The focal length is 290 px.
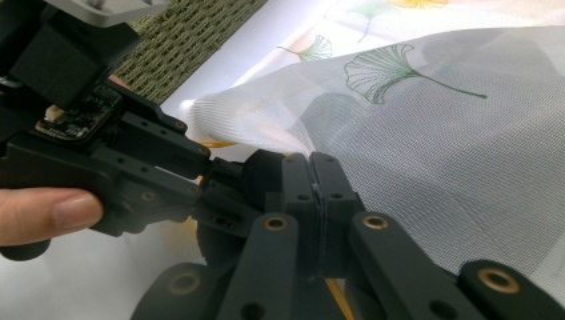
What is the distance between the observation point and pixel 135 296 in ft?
0.73

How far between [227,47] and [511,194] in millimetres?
310

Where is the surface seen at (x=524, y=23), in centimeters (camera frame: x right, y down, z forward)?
(19.9, -11.2, 23.7)

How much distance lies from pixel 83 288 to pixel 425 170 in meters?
0.28

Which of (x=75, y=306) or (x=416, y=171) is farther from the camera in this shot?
(x=75, y=306)

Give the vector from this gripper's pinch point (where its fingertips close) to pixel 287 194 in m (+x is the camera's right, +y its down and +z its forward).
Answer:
(-0.007, 0.003, -0.029)

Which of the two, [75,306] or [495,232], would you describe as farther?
[75,306]

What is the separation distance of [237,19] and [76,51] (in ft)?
0.95

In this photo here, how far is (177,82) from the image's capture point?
0.33 metres

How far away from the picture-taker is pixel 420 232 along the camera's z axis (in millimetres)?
172

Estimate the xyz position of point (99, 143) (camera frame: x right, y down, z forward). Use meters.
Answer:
(-0.081, -0.007, 0.128)

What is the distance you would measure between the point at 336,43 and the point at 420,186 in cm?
17.6

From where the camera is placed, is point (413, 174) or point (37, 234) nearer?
point (37, 234)

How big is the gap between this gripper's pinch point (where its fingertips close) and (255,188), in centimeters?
5.8

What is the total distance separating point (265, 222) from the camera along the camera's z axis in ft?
0.23

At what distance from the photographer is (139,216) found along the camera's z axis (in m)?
0.12

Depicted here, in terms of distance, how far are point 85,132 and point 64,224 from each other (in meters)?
0.04

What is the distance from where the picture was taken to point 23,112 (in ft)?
0.36

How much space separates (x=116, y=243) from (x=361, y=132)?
227mm

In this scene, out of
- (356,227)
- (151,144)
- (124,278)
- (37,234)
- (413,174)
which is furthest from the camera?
(124,278)

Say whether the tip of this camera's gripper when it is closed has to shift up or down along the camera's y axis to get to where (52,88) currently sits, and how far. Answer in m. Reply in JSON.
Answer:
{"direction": "up", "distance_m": 0.032}

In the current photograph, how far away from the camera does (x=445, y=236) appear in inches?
6.68

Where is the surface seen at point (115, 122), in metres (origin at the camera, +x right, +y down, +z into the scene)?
(-0.085, -0.019, 0.148)

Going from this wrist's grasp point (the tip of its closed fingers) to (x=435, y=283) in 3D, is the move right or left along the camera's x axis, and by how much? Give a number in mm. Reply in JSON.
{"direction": "right", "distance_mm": 19}

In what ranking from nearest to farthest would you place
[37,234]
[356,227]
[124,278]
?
[356,227] → [37,234] → [124,278]

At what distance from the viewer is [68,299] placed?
242 millimetres

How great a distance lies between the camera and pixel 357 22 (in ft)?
0.97
